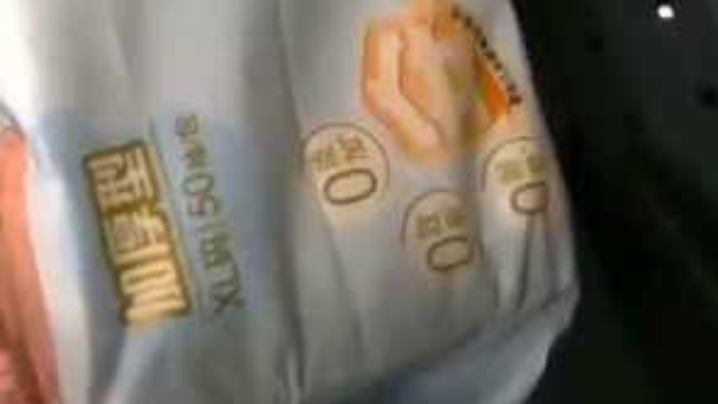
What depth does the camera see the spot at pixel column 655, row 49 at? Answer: 22 cm.
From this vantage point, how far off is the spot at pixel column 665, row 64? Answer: Roughly 22 cm.
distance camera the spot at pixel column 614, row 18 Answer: I'd estimate 22 cm.
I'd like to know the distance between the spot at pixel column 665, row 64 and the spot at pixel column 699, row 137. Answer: Roughly 2 cm.
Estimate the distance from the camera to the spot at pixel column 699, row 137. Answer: Somewhere near 22 cm.
